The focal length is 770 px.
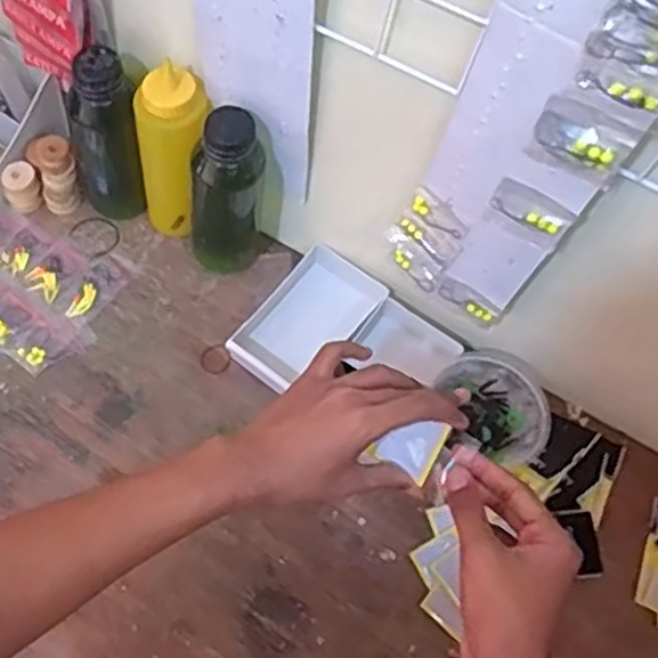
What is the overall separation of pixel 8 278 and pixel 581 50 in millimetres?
533

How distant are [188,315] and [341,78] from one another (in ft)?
0.894

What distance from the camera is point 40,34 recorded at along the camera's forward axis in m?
0.626

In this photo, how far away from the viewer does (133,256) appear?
0.731 metres

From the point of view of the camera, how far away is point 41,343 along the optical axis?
2.208ft

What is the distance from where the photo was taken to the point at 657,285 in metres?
0.565

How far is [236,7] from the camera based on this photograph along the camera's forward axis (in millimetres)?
508

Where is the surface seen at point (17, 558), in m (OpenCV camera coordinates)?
(-0.170, 0.126, 0.402)

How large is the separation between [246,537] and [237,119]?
341mm

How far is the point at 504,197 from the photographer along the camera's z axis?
1.696ft

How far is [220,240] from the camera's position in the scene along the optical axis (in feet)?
2.280

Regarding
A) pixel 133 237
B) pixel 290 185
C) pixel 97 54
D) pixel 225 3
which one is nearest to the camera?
pixel 225 3

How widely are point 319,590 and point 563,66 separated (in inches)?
16.80

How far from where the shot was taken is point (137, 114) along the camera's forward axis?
0.610m

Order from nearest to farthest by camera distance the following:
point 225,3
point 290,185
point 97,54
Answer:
point 225,3 < point 97,54 < point 290,185

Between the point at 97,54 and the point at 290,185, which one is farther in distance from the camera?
the point at 290,185

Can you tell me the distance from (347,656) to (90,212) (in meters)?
0.470

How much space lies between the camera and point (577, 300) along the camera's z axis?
0.626m

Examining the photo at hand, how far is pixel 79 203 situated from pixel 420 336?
1.173ft

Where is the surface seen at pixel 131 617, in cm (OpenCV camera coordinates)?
(-16.0, 23.3, 60.8)

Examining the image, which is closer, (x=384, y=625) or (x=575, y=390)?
(x=384, y=625)

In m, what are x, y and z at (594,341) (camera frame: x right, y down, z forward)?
(0.208, 0.010, 0.663)

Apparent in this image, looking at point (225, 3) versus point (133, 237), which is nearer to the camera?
point (225, 3)
